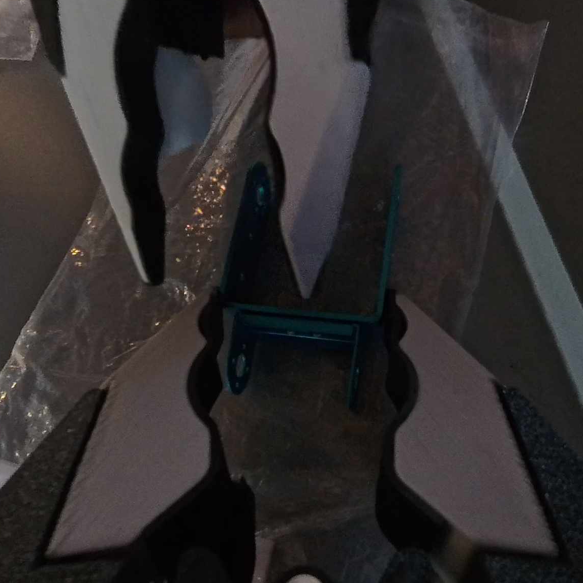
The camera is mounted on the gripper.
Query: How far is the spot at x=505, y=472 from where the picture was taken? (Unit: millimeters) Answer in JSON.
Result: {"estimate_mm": 67}
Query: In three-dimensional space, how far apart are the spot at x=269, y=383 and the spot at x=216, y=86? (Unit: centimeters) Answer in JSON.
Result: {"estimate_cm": 15.2}
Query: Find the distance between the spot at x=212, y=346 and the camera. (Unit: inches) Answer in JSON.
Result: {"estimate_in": 4.6}
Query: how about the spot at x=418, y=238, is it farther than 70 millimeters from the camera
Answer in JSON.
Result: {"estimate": true}
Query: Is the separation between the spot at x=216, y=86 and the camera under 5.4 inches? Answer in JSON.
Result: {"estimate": false}
